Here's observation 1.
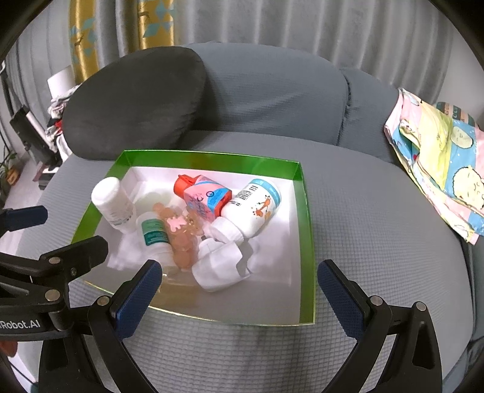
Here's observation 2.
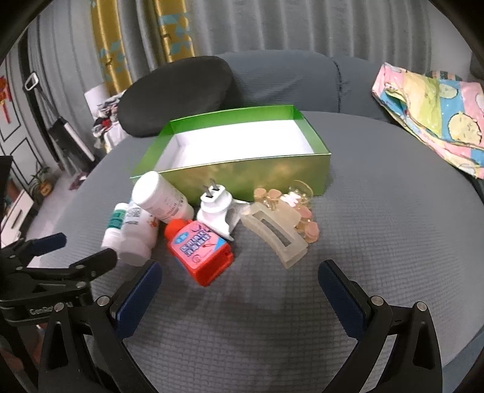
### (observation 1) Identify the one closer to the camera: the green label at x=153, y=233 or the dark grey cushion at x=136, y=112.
Between the green label at x=153, y=233 and the dark grey cushion at x=136, y=112, the one that comes first in depth is the green label.

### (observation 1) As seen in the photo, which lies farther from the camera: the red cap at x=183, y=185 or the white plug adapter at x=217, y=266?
Comparing the red cap at x=183, y=185 with the white plug adapter at x=217, y=266, the object at greater depth is the red cap.

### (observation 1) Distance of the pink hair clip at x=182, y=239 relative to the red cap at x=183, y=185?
From the red cap at x=183, y=185 to the pink hair clip at x=182, y=239 it is 0.075 m.

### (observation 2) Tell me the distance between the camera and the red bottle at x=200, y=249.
The red bottle at x=200, y=249 appears at a camera distance of 0.178 m.

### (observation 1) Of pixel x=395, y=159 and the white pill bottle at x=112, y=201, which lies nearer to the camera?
Of pixel x=395, y=159 and the white pill bottle at x=112, y=201, the camera is closer to the white pill bottle at x=112, y=201.

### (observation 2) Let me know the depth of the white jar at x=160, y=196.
The estimated depth of the white jar at x=160, y=196 from the camera is 0.191 m.

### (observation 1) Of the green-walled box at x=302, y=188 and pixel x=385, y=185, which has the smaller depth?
Looking at the green-walled box at x=302, y=188 and pixel x=385, y=185, the camera sits closer to the green-walled box at x=302, y=188.

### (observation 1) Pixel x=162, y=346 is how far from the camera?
The distance from the camera to pixel x=162, y=346 comes out to 0.155 m.

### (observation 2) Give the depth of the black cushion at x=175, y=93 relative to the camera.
Seen from the camera, the black cushion at x=175, y=93 lies at a depth of 0.427 m.

